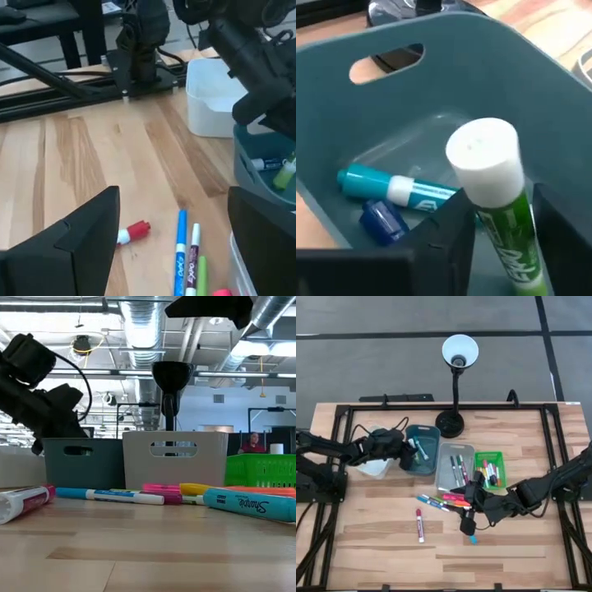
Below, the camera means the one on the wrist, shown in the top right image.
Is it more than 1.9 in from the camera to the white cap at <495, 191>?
yes

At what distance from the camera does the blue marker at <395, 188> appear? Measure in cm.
15.8

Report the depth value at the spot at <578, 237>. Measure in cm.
6.3

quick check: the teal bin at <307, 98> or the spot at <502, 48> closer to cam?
teal bin at <307, 98>

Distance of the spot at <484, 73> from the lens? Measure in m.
0.180

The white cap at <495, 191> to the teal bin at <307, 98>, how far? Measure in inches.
4.3

